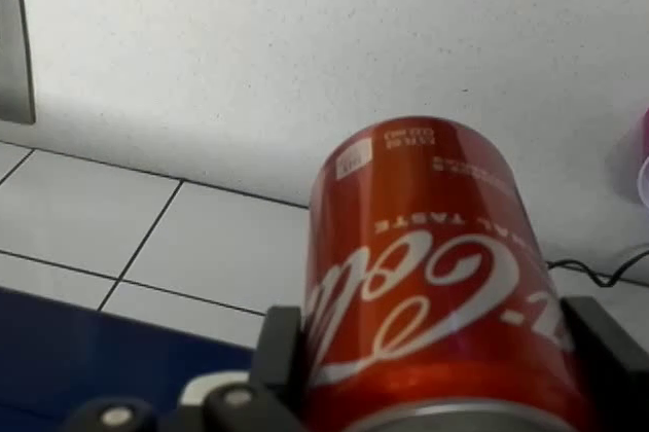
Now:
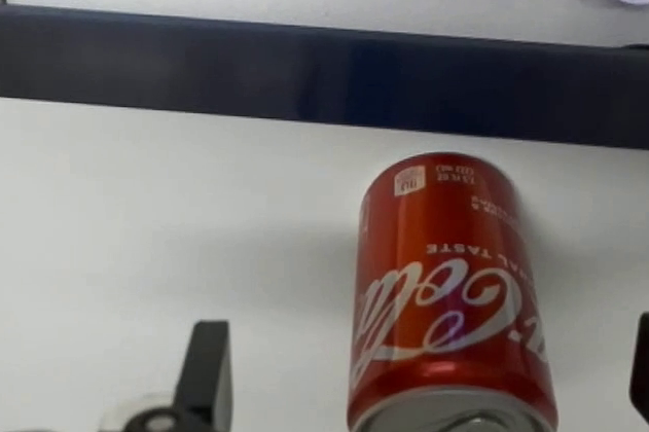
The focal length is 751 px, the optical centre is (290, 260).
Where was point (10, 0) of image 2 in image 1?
[39, 111]
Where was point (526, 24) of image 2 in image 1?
[556, 207]
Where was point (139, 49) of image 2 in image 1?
[69, 375]
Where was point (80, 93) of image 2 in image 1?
out of view
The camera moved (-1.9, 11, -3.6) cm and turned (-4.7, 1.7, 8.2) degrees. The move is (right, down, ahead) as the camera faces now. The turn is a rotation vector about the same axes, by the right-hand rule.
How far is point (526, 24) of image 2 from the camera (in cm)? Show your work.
Same point in image 1: (556, 207)
Lens distortion: small
Without the rotation = (556, 207) rotated by (4.7, -1.7, -8.2) degrees = (519, 110)
Disparity in y = 110 - 24 = 86 px
Pixels from centre = 110 - 260 = -150 px
Depth = (focal length * move down - pixels from centre * move ahead) / disparity = (751 * 11 - (-150) * (-3.6)) / 86 = (8261 - 540) / 86 = 7721 / 86 = 89.8 cm
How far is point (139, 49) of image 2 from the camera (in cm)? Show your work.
Same point in image 1: (69, 375)
Lens distortion: small
Without the rotation = (69, 375) rotated by (4.7, -1.7, -8.2) degrees = (61, 345)
Disparity in y = 345 - 49 = 296 px
Pixels from centre = 345 - 260 = 85 px
Depth = (focal length * move down - pixels from centre * move ahead) / disparity = (751 * 11 - 85 * (-3.6)) / 296 = (8261 - (-306)) / 296 = 8567 / 296 = 28.9 cm
